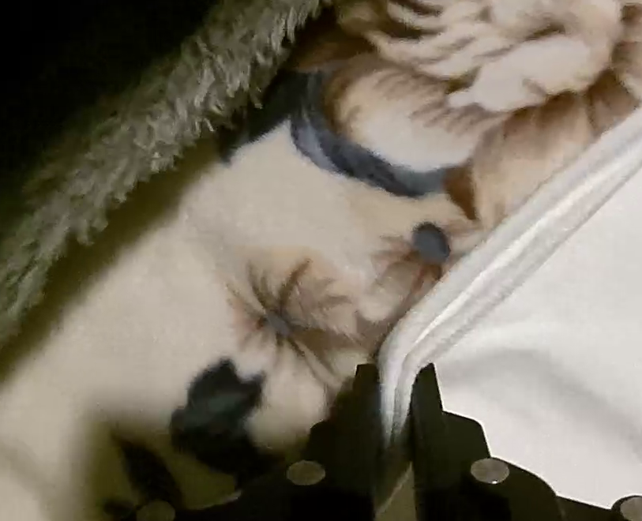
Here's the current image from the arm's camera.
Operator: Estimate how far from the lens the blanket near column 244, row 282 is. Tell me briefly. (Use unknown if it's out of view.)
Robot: The distance between the lens and the blanket near column 244, row 282 is 13.1 centimeters.
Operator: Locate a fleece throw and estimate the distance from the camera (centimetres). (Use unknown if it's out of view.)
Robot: column 197, row 93, 12.1 centimeters
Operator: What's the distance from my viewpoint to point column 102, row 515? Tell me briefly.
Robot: Relative to the camera, point column 102, row 515 sits at a depth of 11.6 centimeters.
